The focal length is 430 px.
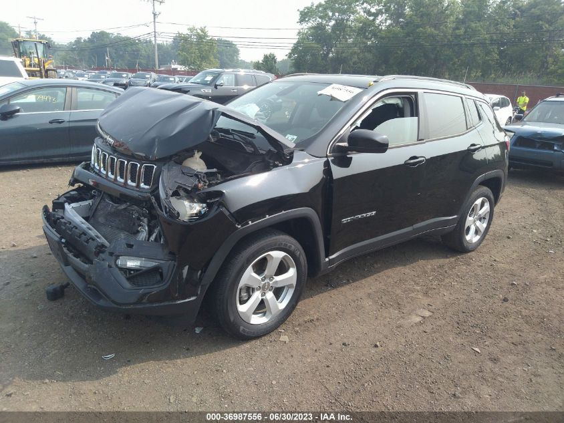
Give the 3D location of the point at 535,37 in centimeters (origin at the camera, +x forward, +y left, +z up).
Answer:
(4998, -2962, 2029)

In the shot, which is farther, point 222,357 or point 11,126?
point 11,126

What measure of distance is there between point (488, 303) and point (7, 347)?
395 centimetres

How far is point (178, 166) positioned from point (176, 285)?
0.83 meters

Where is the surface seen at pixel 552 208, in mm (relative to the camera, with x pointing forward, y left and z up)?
(7153, -4518, 56)

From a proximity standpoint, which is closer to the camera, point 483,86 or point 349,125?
point 349,125

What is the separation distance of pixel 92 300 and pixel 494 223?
18.2 feet

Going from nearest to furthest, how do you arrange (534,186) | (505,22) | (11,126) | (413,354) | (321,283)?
1. (413,354)
2. (321,283)
3. (11,126)
4. (534,186)
5. (505,22)

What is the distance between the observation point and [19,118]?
6933 mm

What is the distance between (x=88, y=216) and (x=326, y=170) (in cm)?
198

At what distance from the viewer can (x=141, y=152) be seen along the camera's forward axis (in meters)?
2.99

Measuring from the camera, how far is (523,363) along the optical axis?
315 centimetres

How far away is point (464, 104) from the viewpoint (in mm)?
4678

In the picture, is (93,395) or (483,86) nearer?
(93,395)

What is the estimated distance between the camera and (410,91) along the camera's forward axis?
159 inches

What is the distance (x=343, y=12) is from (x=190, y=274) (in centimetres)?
7759

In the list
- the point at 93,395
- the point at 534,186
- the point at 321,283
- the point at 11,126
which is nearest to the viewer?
the point at 93,395

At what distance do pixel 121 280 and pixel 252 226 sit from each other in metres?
0.90

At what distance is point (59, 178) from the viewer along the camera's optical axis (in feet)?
23.0

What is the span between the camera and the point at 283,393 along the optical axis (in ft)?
8.84

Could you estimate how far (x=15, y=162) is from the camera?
7.06 meters

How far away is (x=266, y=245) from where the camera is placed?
3.02 meters

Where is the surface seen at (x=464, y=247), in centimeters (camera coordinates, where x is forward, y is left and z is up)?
(496, -211, -42)
